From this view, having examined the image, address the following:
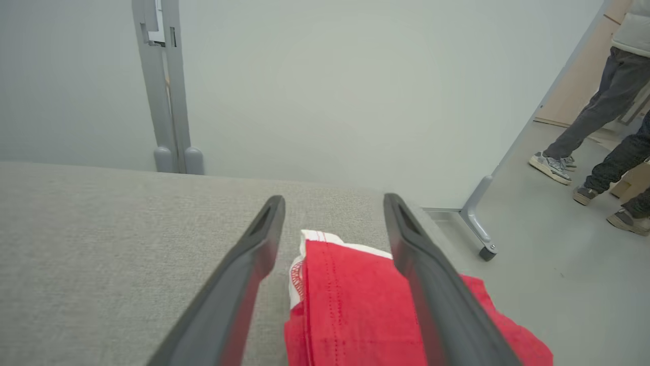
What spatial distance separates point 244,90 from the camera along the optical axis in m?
0.57

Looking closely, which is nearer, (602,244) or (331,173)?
(331,173)

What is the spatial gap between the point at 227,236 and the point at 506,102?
0.84 metres

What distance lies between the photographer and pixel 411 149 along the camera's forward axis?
30.02 inches

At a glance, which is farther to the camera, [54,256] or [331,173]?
[331,173]

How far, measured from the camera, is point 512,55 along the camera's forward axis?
2.122ft

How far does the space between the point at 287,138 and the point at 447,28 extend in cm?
46.3

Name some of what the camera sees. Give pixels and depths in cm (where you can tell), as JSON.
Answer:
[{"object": "partition", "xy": [330, 77], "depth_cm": 59.2}, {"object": "post", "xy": [160, 101], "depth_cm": 54.8}, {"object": "floor", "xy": [548, 264]}]

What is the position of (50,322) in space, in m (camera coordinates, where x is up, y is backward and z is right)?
(-0.101, -0.167, -0.197)

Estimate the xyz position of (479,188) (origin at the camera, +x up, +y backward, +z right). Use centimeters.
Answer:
(-2.4, -91.6, 56.6)

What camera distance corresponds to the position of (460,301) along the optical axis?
0.06 m

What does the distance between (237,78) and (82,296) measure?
48.6cm

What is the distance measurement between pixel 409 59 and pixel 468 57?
0.17 meters

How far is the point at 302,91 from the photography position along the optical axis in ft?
1.97

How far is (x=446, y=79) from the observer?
0.65 meters

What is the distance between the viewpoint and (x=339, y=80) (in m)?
0.60

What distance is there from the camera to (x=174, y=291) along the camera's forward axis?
0.684 feet

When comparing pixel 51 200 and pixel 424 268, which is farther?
pixel 51 200
